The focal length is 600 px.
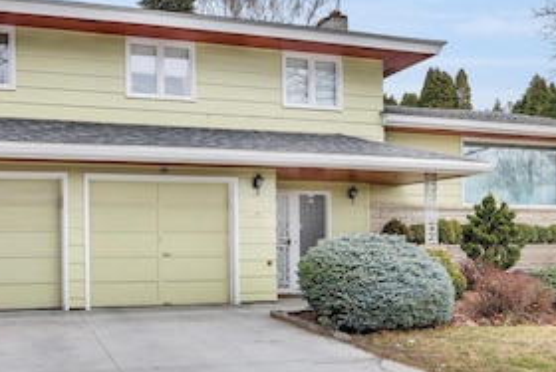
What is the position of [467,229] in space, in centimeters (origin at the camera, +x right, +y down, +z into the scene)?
(386, 97, 1316)

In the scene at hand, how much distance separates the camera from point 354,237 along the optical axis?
28.4 ft

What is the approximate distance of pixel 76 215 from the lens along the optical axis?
997cm

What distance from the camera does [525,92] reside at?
28.1 m

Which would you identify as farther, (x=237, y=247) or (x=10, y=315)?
(x=237, y=247)

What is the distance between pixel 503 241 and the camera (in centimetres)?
1306

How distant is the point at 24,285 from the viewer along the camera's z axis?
968 centimetres

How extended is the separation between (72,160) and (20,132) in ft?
3.49

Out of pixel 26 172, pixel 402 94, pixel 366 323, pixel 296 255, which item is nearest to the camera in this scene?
pixel 366 323

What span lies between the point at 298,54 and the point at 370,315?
6.75 metres

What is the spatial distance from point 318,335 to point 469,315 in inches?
104

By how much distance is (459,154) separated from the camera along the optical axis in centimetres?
1507

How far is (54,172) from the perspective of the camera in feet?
32.5

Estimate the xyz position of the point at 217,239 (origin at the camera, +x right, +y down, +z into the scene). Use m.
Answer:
(-1.17, 1.02, 11.11)

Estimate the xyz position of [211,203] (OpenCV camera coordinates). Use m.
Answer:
(-1.28, 0.35, 11.11)

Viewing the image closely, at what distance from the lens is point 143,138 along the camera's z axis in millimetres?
10229

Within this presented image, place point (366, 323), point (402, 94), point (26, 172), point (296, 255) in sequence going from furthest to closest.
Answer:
point (402, 94) > point (296, 255) > point (26, 172) > point (366, 323)

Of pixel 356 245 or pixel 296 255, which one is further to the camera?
pixel 296 255

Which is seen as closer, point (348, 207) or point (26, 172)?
point (26, 172)

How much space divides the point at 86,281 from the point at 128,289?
79cm

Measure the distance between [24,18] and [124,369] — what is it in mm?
7131

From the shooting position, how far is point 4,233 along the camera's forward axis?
31.4ft

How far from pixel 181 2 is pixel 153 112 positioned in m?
15.1
